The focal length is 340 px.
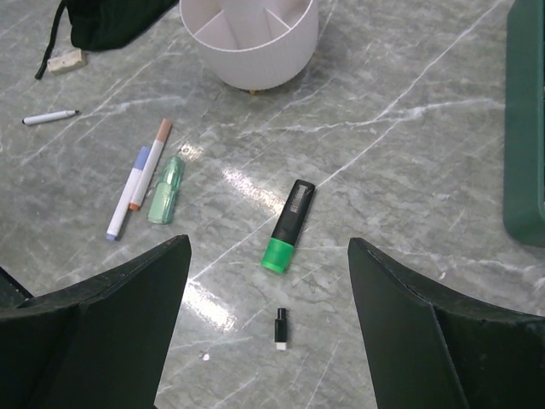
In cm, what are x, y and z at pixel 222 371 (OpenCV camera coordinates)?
(-6.0, 17.9, 35.4)

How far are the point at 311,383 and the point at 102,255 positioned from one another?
286 millimetres

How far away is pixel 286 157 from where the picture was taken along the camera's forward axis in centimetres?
40.1

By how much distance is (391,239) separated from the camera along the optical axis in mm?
358

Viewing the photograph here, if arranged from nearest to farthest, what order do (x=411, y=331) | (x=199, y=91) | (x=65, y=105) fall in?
(x=411, y=331)
(x=199, y=91)
(x=65, y=105)

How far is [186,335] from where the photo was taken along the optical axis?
36.9cm

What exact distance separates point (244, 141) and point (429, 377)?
0.37 metres

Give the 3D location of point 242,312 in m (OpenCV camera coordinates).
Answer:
(-0.040, 0.120, 0.365)

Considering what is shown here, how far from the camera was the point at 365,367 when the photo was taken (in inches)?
13.09

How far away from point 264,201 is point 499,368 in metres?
0.34

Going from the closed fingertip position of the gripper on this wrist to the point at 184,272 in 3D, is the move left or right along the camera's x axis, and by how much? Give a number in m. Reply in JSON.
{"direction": "left", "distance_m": 0.035}

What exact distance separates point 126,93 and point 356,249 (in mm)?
443

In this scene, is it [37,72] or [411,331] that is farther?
[37,72]

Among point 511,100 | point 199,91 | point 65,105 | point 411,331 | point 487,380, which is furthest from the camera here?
point 65,105

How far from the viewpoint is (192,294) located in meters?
0.38

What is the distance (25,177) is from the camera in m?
0.46

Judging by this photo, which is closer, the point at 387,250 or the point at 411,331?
the point at 411,331

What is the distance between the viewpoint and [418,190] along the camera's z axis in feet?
1.20

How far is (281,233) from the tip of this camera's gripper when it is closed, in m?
0.21

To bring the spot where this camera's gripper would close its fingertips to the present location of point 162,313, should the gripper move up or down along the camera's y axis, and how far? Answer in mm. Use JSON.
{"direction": "down", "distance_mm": 20}

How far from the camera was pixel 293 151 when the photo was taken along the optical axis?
0.40 m

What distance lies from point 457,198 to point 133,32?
485 millimetres

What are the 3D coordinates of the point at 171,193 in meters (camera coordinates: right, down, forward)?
(-0.129, -0.011, 0.403)

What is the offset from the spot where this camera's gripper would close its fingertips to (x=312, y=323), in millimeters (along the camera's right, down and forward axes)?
(40, 108, 202)

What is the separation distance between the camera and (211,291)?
0.38 m

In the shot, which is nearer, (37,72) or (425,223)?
(425,223)

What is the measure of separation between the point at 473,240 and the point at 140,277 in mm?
346
